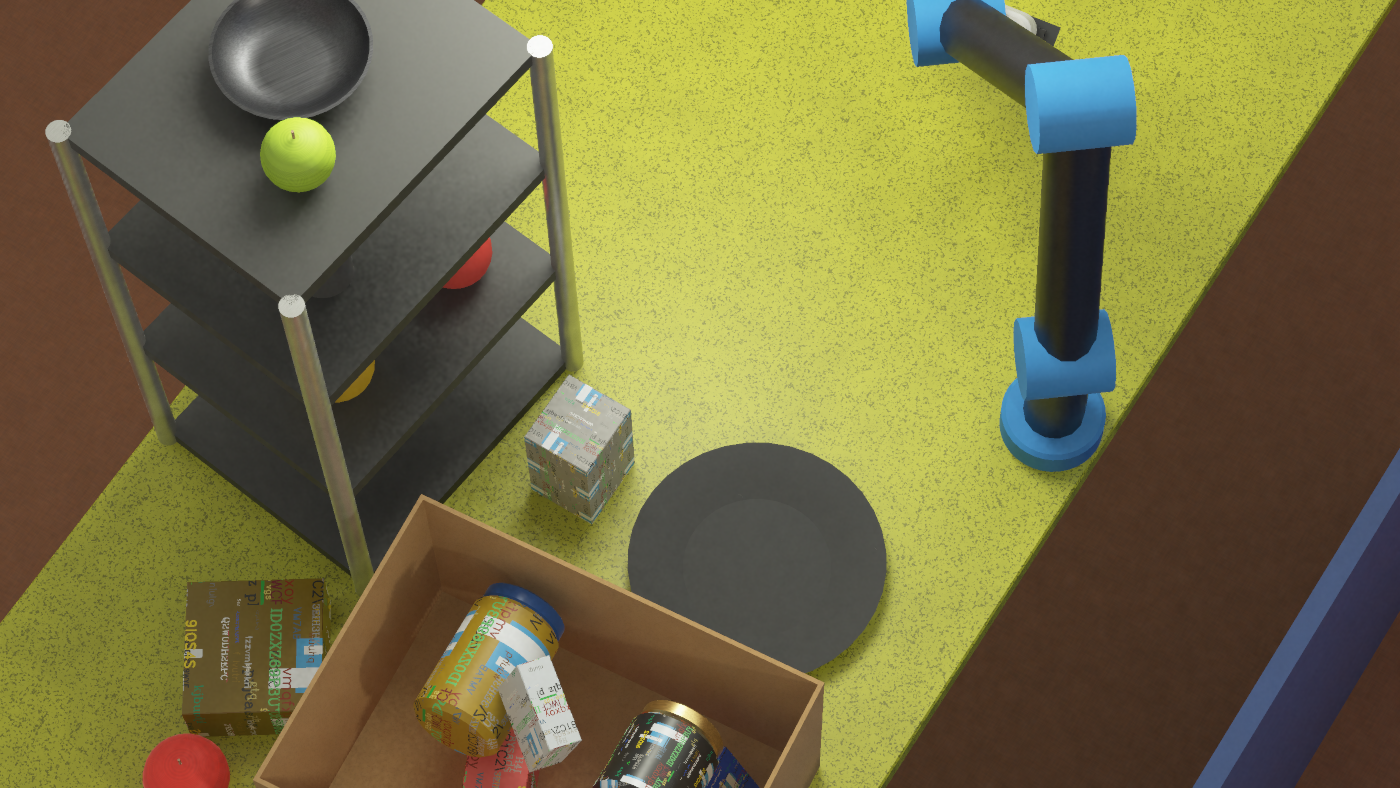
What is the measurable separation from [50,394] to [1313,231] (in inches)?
64.56

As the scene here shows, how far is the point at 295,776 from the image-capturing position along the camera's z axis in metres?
3.083

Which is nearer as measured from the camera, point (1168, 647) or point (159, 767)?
point (159, 767)

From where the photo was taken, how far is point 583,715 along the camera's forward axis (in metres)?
3.230

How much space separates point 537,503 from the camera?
3327 mm

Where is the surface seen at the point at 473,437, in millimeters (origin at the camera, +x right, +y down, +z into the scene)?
(-218, 42, 3339)

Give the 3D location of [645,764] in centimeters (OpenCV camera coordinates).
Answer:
(-4.8, 32.3, 302.4)

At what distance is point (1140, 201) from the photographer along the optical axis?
345.9cm

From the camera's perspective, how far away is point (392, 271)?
9.787 feet

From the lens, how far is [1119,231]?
3445mm

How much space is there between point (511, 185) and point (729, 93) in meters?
0.551

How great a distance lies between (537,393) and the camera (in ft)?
11.026

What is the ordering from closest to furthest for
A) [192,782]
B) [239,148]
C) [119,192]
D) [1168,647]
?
[239,148] < [192,782] < [1168,647] < [119,192]

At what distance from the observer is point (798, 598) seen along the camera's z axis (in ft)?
10.751

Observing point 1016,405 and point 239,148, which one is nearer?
point 239,148

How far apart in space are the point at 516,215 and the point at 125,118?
0.695 meters

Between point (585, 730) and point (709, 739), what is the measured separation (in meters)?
0.197

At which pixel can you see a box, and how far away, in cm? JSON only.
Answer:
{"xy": [539, 713], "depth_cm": 298.4}
